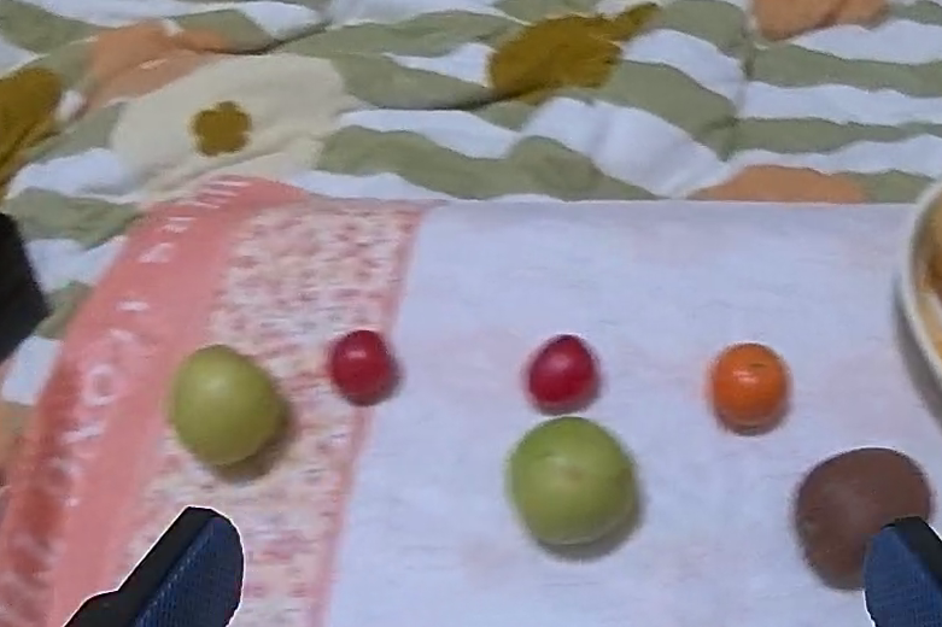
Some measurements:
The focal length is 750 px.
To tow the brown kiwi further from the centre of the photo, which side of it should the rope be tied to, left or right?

right

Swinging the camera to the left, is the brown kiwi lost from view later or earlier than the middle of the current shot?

earlier

